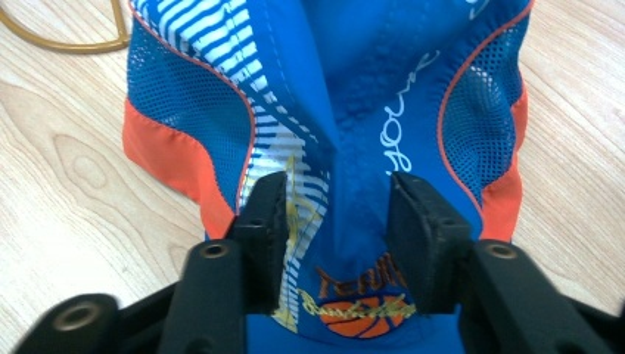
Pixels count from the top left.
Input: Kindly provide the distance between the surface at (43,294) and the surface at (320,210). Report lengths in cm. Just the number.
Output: 17.0
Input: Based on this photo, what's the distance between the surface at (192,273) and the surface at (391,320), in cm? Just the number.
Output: 7.3
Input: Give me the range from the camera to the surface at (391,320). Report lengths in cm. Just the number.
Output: 10.6
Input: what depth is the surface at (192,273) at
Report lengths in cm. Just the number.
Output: 6.0
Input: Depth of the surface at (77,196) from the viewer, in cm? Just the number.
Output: 17.9
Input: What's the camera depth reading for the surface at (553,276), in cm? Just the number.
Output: 16.4
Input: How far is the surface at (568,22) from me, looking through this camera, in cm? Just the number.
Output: 19.3
